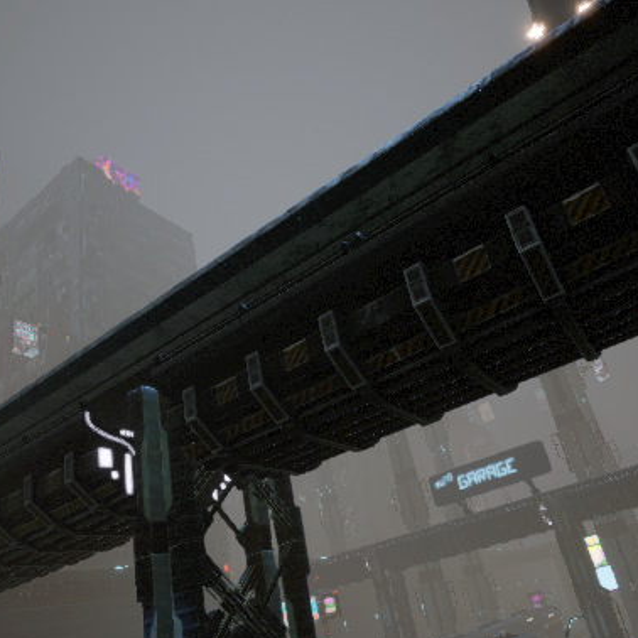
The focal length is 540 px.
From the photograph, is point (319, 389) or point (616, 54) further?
point (319, 389)

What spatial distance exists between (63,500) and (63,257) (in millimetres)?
57355

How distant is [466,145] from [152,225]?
73505mm

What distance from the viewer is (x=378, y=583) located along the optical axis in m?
36.6

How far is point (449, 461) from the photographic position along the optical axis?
5735cm

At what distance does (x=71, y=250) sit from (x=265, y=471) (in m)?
58.5

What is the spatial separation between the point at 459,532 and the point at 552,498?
6740 millimetres

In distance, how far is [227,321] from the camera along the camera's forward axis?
8319mm

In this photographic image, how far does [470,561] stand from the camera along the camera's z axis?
52.2 m

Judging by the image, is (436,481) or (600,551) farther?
(436,481)

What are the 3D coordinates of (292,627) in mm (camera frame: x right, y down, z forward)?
(-479, 5696, 9358)

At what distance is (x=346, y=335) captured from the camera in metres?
7.10

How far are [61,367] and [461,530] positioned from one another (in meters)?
31.5

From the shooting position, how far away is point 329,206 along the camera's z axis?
6.92 m

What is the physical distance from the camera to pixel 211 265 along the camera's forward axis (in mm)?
7451

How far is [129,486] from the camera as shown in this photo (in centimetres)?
968

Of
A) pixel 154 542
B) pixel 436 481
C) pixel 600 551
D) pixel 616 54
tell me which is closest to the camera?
pixel 616 54

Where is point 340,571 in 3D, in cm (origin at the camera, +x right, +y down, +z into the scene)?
(161, 1901, 3837)

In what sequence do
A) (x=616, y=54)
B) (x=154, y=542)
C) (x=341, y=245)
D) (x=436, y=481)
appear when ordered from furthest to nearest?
1. (x=436, y=481)
2. (x=154, y=542)
3. (x=341, y=245)
4. (x=616, y=54)

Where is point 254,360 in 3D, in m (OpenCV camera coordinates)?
(-0.90, 0.63, 7.79)

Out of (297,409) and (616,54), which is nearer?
(616,54)

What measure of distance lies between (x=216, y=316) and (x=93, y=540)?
649 centimetres

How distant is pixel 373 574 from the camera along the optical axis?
37.1m
